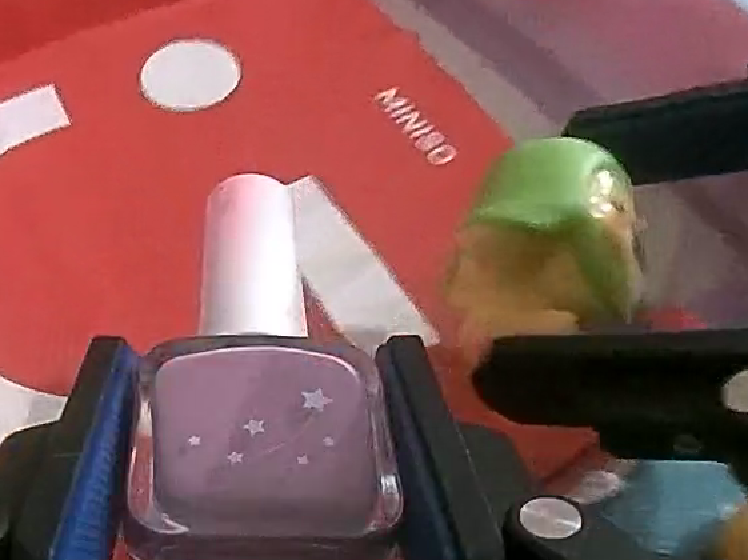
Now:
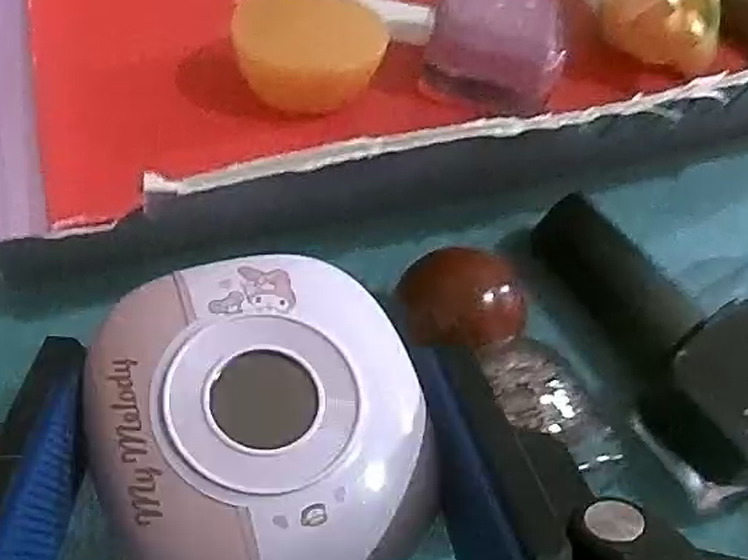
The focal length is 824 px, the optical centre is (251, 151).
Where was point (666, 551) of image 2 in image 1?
on the gripper
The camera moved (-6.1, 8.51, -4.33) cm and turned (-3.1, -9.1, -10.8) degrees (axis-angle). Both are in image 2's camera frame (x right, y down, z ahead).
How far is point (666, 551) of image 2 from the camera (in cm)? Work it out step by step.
In image 1: it moves with the camera, so can't triangulate
Estimated depth ≈ 6.8 cm
